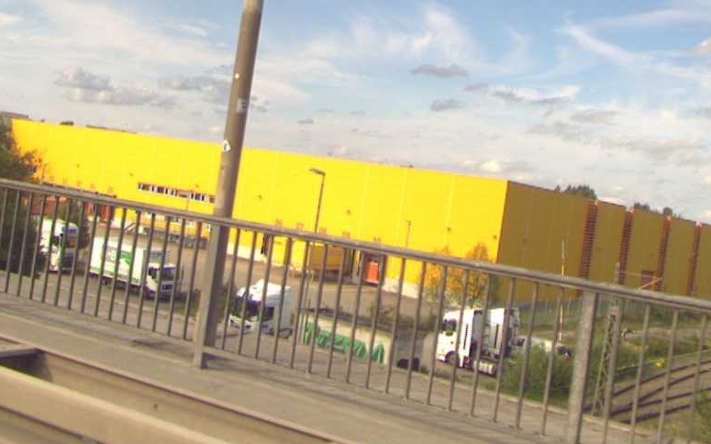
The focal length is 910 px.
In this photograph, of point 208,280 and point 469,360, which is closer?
point 208,280

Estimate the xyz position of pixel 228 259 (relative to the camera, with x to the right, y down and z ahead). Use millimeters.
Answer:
(-903, 251, 6369)

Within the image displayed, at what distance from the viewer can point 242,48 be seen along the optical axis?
248 inches

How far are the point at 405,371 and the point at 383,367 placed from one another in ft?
4.85

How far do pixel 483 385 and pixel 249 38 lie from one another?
5036cm

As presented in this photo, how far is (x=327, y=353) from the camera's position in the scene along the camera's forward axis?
1921 inches

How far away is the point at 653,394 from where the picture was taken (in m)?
61.3

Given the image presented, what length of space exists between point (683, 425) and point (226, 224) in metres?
50.8

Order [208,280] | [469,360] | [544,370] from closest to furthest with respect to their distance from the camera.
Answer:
[208,280] < [544,370] < [469,360]

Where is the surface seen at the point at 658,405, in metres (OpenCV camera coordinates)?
(18.82, 10.95, 58.01)

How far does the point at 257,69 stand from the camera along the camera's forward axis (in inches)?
252

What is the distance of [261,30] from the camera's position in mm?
6356

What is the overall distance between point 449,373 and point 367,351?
5806mm

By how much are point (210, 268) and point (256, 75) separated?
139cm

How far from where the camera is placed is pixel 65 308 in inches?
302

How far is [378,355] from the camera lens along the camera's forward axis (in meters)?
47.1

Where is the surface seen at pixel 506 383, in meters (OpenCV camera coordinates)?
(8.87, 9.17, 54.61)

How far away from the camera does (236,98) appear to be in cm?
632

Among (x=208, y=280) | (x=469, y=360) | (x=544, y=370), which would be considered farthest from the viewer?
(x=469, y=360)

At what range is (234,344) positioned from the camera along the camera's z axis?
169 ft

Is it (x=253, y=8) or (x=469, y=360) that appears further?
(x=469, y=360)

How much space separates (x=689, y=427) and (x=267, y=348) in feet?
77.5
